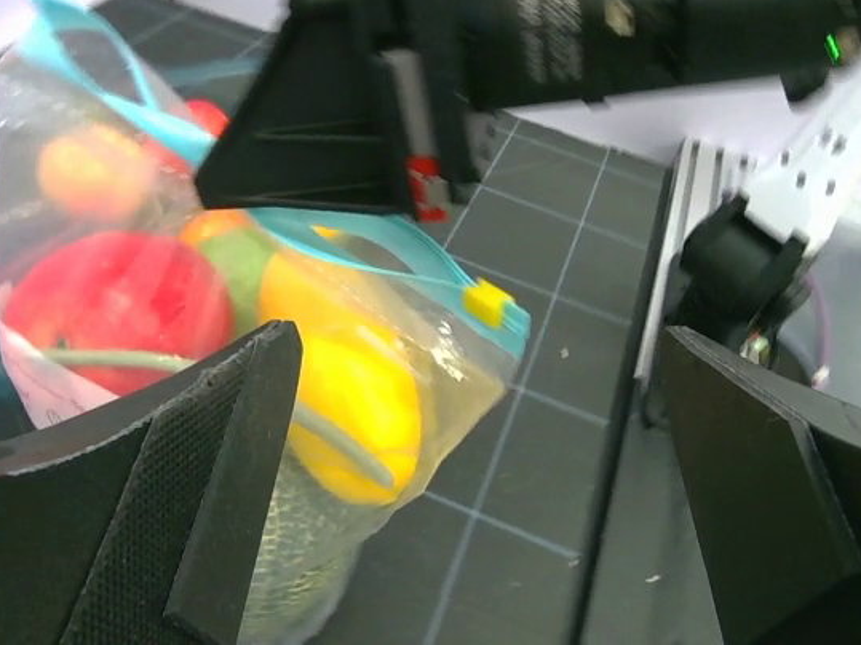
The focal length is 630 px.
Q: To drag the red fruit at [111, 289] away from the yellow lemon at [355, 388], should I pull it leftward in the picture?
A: yes
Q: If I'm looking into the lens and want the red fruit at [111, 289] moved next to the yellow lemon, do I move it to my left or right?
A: left
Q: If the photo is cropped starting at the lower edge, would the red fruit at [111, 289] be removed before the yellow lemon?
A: no
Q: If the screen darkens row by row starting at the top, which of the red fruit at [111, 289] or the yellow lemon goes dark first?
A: the red fruit
